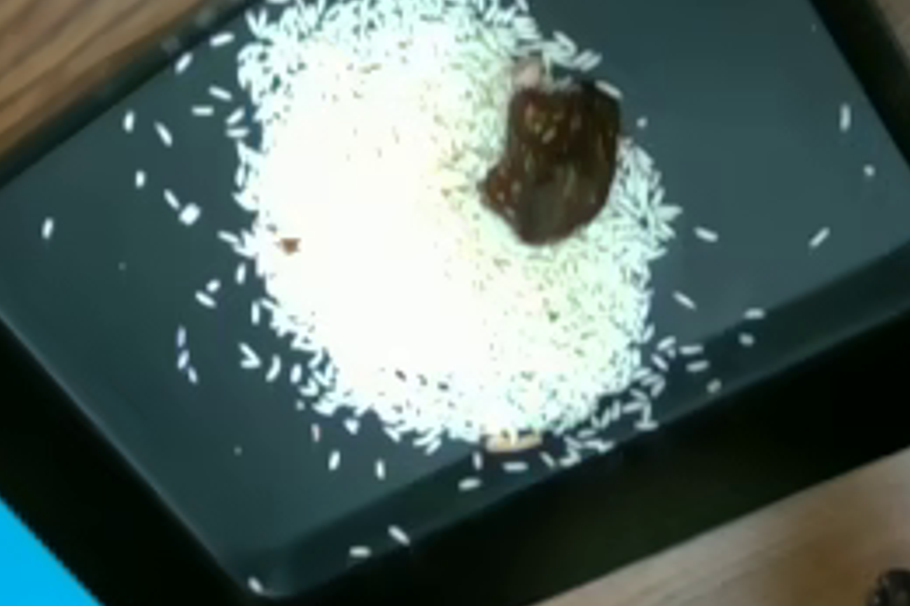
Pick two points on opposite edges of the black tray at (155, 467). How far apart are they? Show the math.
Physical span: about 27.4 cm
Edge pixels: (15, 508), (876, 18)
Span in pixels = sqrt((876 - 15)^2 + (508 - 18)^2) = 991 px
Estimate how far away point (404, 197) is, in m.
0.315
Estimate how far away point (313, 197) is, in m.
0.320
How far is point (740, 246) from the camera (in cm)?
30.6
